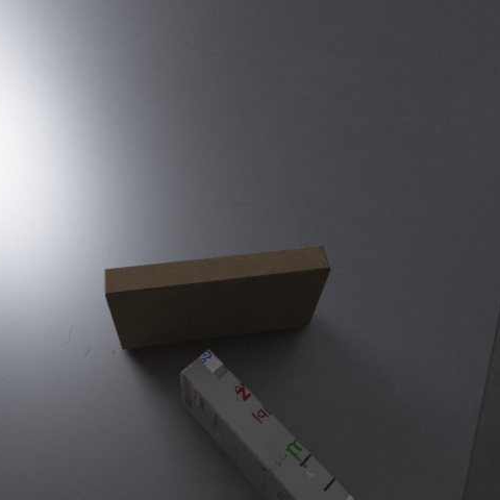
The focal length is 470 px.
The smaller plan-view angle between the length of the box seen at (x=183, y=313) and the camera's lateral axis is 11°.
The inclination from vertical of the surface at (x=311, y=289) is 0°.
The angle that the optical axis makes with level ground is 53°.
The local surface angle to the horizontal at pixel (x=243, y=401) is 0°.
